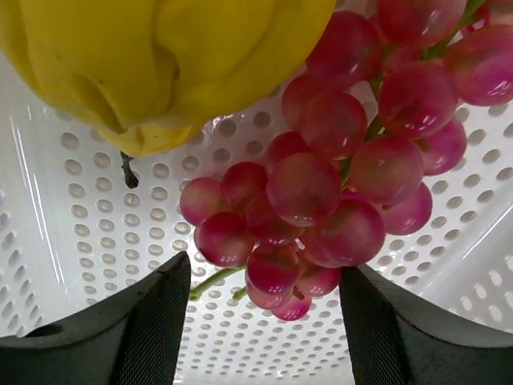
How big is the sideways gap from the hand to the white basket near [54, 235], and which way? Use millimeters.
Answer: left: 87
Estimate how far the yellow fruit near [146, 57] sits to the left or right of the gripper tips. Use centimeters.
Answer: left: 1.3
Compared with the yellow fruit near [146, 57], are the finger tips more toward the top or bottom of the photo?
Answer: bottom
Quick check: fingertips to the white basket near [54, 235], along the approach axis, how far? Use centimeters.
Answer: 1.0
